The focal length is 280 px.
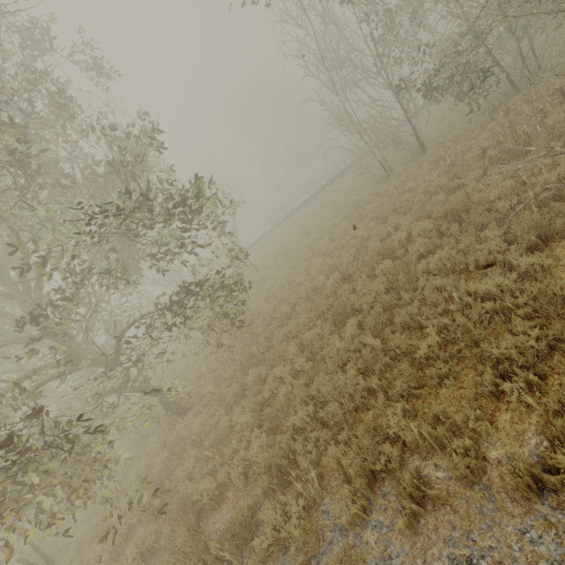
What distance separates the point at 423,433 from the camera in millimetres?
4121

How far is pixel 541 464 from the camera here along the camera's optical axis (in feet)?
10.3

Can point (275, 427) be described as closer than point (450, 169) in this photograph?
Yes

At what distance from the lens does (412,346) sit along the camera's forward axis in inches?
210

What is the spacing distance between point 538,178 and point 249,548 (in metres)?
9.60

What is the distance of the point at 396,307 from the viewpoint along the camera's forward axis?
281 inches

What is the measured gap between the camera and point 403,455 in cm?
396

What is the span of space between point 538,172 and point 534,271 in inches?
154

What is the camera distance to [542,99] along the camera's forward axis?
8.84 metres

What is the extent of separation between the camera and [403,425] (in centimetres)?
460

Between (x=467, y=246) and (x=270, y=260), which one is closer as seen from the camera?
(x=467, y=246)

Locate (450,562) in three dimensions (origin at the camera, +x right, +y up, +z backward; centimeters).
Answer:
(179, -298, -300)

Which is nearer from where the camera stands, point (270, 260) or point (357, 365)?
point (357, 365)

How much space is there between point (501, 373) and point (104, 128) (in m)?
8.58

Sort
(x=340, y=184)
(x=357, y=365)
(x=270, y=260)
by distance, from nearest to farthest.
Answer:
1. (x=357, y=365)
2. (x=270, y=260)
3. (x=340, y=184)

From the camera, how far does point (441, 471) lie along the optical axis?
3.75m

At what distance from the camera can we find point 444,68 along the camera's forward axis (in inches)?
403

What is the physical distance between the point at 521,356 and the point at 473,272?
2786 mm

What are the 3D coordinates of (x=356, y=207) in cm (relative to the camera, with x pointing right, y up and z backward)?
(394, 403, -1509)

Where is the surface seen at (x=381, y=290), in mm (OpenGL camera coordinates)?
(2539, -192, -7223)

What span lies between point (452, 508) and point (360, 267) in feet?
21.6

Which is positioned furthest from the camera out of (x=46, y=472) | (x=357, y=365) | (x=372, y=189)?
(x=372, y=189)
